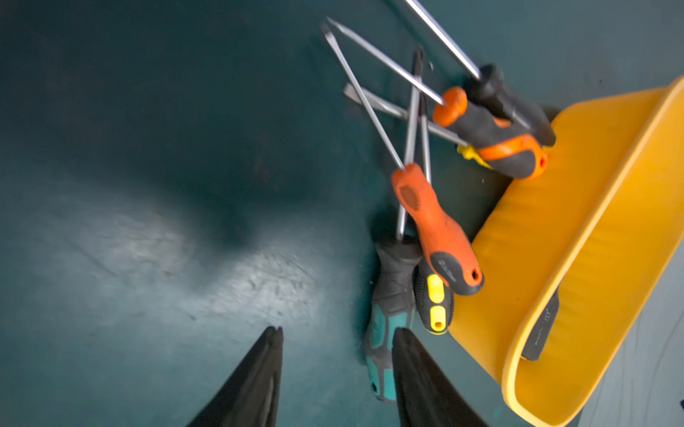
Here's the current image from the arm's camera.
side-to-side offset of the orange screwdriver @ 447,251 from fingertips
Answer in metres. right: 0.060 m
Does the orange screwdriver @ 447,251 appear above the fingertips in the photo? yes
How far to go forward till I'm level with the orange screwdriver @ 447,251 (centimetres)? 4.5 cm
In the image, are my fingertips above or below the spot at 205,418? above
